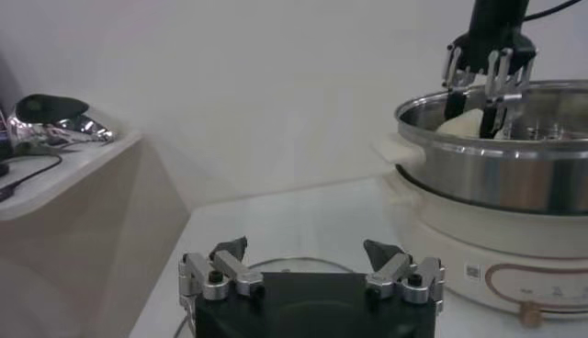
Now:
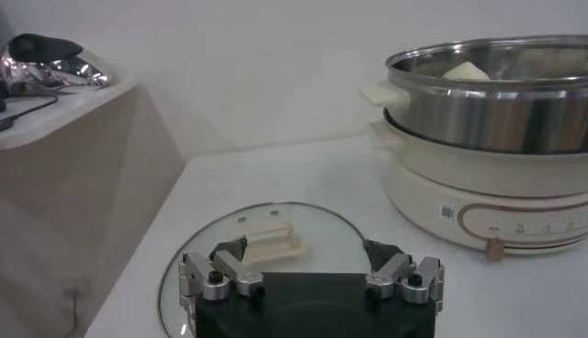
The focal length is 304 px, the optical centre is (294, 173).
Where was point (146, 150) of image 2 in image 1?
[150, 201]
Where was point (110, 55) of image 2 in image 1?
[115, 110]
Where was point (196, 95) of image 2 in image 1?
[200, 145]
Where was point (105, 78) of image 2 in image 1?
[110, 134]
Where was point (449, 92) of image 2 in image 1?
[463, 149]
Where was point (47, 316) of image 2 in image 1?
out of view
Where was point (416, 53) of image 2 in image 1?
[423, 100]
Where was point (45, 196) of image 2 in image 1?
[45, 251]
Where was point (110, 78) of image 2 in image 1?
[115, 133]
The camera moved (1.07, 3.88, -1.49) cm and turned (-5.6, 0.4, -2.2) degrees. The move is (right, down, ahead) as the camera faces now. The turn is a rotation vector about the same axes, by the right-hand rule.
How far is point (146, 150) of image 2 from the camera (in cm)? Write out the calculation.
In image 1: (150, 201)
Lens distortion: small
With the camera's turn undone = (150, 201) rotated by (5.6, -0.4, 2.2) degrees = (147, 166)
Disparity in y = 166 - 150 = 16 px
Pixels from centre = 166 - 173 = -7 px
Depth = (focal length * move down - pixels from centre * move ahead) / disparity = (304 * 3.88 - (-7) * (-1.49)) / 16 = (1179.52 - 10.43) / 16 = 1169.09 / 16 = 73.1 cm
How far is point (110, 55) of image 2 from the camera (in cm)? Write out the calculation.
In image 1: (115, 110)
Lens distortion: small
With the camera's turn undone = (115, 110) rotated by (5.6, -0.4, 2.2) degrees = (110, 71)
Disparity in y = 71 - 55 = 16 px
Pixels from centre = 71 - 173 = -102 px
Depth = (focal length * move down - pixels from centre * move ahead) / disparity = (304 * 3.88 - (-102) * (-1.49)) / 16 = (1179.52 - 151.98) / 16 = 1027.54 / 16 = 64.2 cm
